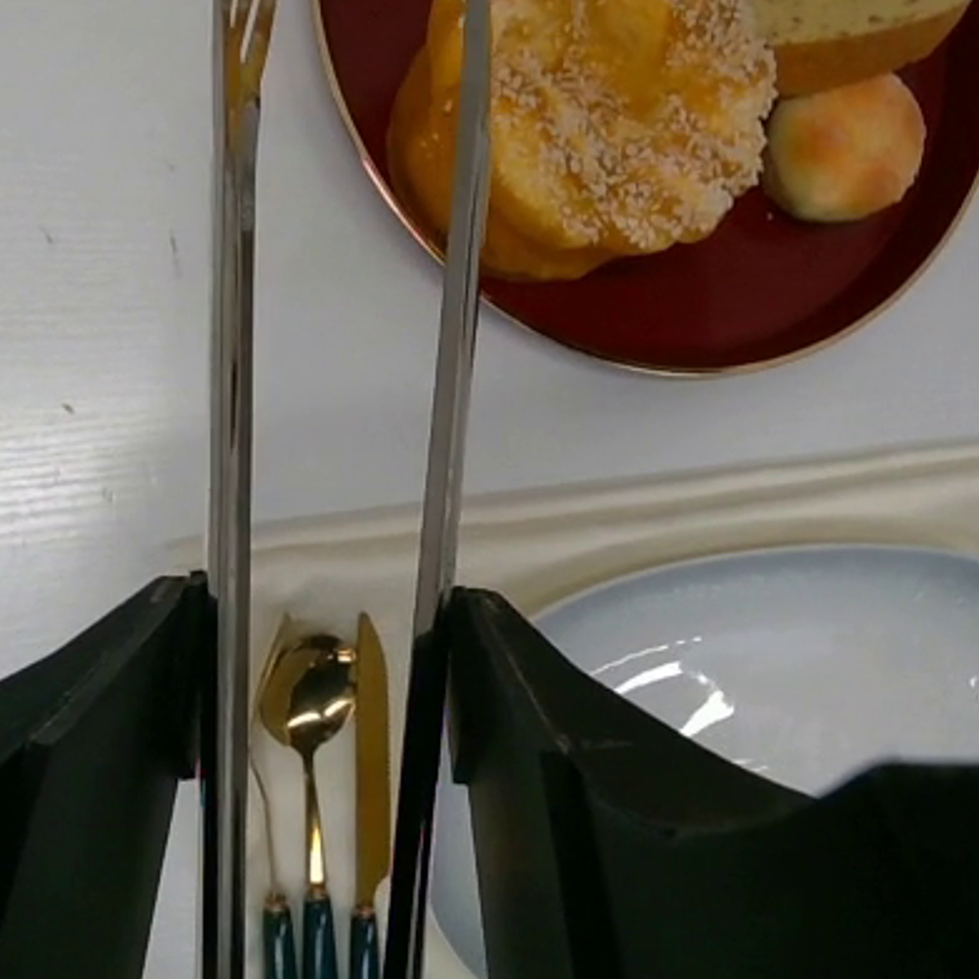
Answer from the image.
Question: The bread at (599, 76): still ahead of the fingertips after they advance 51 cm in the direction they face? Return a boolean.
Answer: False

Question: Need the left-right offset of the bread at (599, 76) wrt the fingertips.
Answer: 0.086 m right to line up with the bread at (599, 76).

